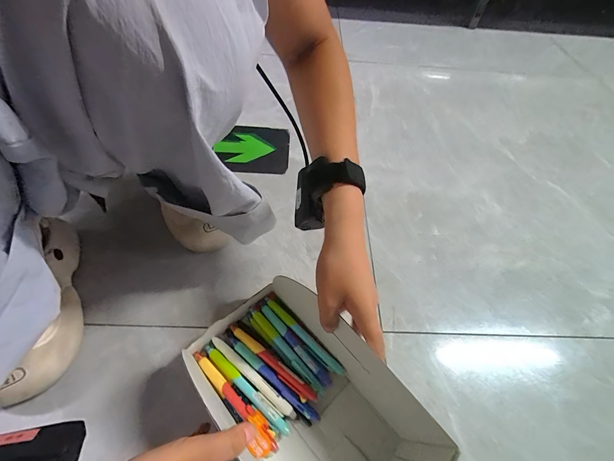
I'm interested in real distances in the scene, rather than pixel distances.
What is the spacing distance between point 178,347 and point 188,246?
14.5 cm

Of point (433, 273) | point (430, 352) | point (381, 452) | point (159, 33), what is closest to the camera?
point (159, 33)

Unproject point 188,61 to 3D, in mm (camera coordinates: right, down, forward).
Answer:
(-61, -87, 146)

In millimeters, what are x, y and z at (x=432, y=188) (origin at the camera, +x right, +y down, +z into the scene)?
(266, -89, 597)

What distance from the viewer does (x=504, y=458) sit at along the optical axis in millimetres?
332

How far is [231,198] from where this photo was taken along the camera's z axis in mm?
253

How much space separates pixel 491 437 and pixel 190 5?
50.2 cm

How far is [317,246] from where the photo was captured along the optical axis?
476mm

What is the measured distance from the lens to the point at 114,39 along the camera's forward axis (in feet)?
0.43

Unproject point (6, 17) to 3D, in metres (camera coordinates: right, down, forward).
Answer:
(-0.143, -0.101, 0.134)

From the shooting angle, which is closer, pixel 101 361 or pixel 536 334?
pixel 101 361

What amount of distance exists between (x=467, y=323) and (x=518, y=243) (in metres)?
0.22

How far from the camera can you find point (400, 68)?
984 mm

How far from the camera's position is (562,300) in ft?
1.54

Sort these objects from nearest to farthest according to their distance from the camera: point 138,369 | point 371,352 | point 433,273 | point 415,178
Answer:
1. point 371,352
2. point 138,369
3. point 433,273
4. point 415,178

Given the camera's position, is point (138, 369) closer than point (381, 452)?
No

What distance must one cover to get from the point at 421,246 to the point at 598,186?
63.0 centimetres

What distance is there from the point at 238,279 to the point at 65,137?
28.6 centimetres

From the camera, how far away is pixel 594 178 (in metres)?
0.75

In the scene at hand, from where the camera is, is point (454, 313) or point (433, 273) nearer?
point (454, 313)

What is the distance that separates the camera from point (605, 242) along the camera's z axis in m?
0.55

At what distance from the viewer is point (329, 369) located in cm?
35.0

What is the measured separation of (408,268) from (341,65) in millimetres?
330
